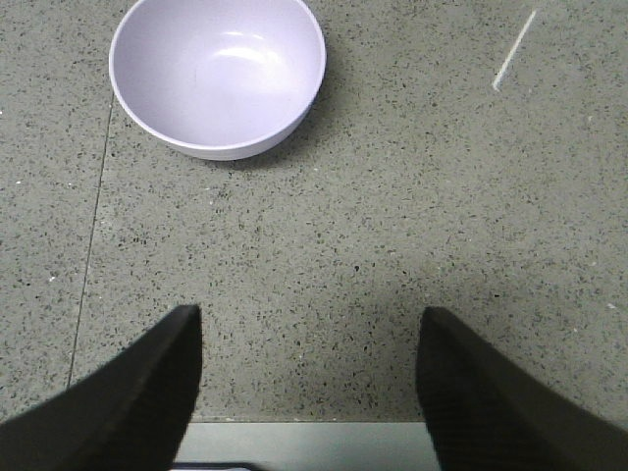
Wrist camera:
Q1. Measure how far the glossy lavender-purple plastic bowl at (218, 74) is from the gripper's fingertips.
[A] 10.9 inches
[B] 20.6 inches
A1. A

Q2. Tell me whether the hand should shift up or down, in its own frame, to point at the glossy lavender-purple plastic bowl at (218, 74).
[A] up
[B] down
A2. A

